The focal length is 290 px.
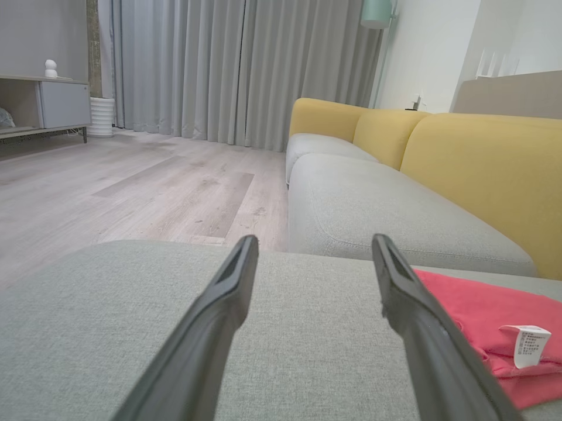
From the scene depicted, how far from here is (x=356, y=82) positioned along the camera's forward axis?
342.7 centimetres

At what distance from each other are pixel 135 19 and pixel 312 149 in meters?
2.827

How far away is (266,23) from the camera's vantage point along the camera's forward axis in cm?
322.2

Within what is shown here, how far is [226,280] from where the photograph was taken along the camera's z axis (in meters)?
0.082

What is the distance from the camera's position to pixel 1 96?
2016 mm

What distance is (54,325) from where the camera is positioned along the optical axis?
253 millimetres

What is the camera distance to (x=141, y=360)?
0.724ft

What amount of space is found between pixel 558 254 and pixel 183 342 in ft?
2.826

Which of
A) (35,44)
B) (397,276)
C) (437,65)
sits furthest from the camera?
(35,44)

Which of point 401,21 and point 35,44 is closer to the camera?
point 35,44

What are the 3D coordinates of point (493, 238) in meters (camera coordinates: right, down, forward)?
(0.525, 0.068, 0.645)

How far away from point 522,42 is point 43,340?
223.6 cm

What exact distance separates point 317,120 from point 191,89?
1614mm

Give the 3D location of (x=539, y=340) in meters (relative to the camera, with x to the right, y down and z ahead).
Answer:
(0.202, 0.103, 0.193)

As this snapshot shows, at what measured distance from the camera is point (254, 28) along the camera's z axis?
3.241 metres

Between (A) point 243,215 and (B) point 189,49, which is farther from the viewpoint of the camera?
(B) point 189,49

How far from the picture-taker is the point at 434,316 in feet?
0.209

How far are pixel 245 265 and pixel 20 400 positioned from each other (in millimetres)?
215

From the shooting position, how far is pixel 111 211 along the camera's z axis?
1361mm

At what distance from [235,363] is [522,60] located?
2082mm

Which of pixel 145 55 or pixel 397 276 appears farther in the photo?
pixel 145 55

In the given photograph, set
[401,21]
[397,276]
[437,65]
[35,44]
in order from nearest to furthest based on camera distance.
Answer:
[397,276], [437,65], [35,44], [401,21]

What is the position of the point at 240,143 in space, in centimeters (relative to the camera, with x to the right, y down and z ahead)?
(-49.2, -82.1, 363.1)
